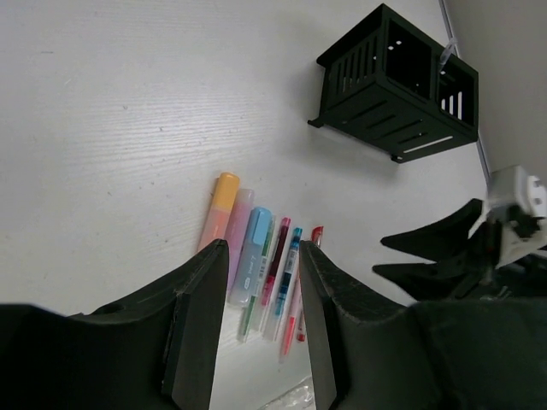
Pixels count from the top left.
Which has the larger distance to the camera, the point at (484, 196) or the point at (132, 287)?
The point at (484, 196).
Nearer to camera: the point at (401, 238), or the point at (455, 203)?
The point at (401, 238).
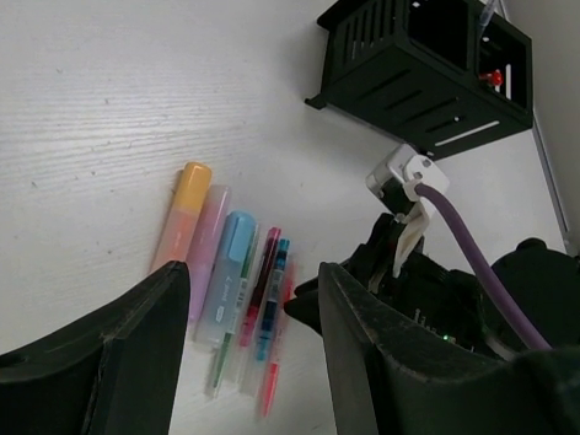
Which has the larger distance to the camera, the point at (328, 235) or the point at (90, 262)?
The point at (328, 235).
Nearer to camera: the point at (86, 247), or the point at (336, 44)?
The point at (86, 247).
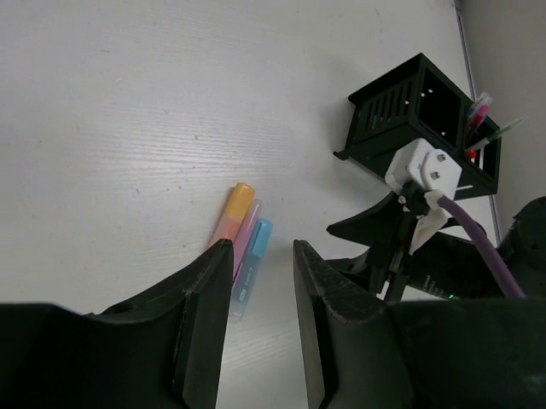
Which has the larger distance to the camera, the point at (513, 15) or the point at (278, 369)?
The point at (513, 15).
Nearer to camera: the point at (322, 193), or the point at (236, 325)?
The point at (236, 325).
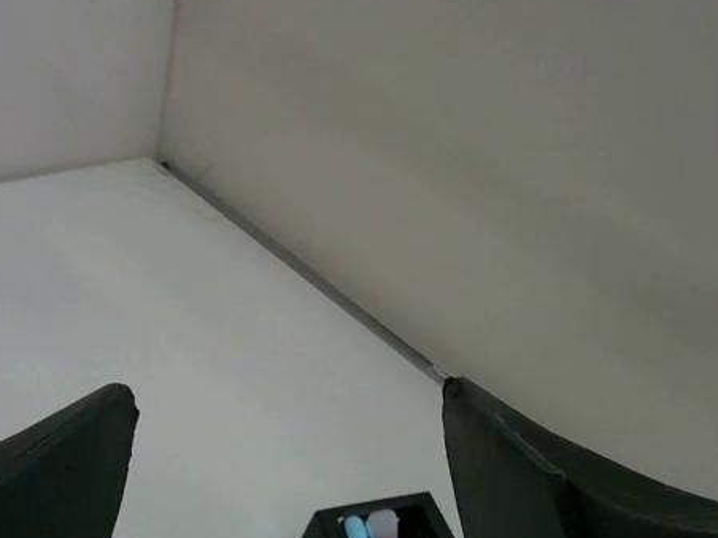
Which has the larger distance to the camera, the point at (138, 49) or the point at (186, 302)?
The point at (138, 49).
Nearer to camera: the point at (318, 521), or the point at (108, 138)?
The point at (318, 521).
